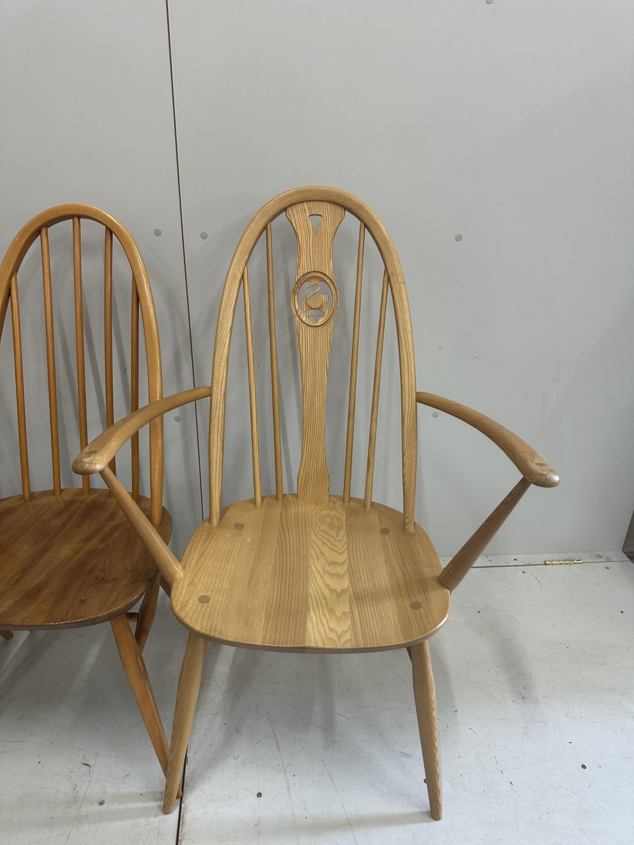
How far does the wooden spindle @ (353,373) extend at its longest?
0.50 m or so.

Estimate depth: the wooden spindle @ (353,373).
I'd estimate 1.25 m.

